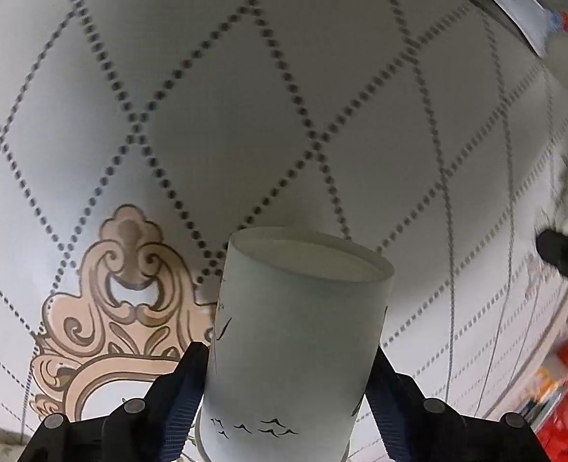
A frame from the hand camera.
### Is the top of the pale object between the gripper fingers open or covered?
The top of the pale object appears to be open, with no lid on it.

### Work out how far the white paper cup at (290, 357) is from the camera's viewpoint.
approximately 7.4 centimetres

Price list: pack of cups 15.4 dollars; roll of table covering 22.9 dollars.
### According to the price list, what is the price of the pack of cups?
15.4 dollars

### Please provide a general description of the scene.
A pale cup-like object with small dark markings is positioned between two black gripper fingers at the bottom of the view. Behind it is a light surface decorated with crossing dotted lines and a brown scroll motif. Parts of other objects, including something red, are visible along the right edge.

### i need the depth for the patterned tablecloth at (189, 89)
approximately 9.8 centimetres

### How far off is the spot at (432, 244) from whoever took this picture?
approximately 15.0 centimetres

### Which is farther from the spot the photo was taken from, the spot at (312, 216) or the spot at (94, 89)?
the spot at (312, 216)

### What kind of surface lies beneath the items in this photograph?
The surface is a pale covering printed with a lattice of dotted lines and brown ornamental scrollwork.

